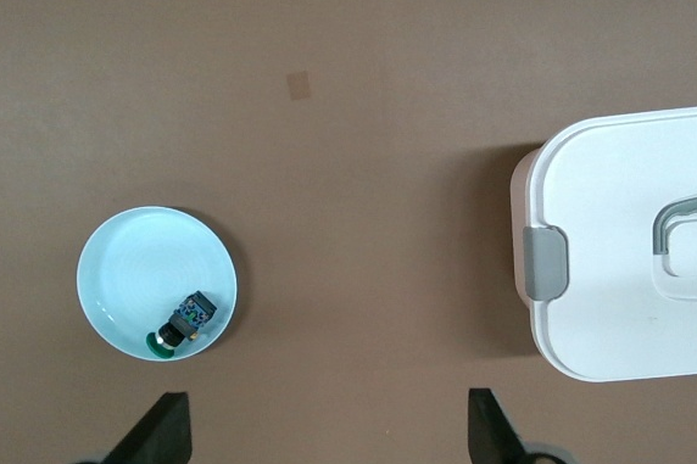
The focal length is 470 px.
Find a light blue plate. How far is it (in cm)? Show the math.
Position in the image: (151, 256)
Endpoints: (77, 284), (235, 284)
Span in pixels = 235 - 77 = 158 px
Actual span: about 18.6 cm
Depth = focal length * actual span / span in pixels = 470 * 18.6 / 158 = 55.3 cm
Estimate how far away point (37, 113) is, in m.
0.536
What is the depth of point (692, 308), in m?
0.407
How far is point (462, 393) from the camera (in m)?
0.585
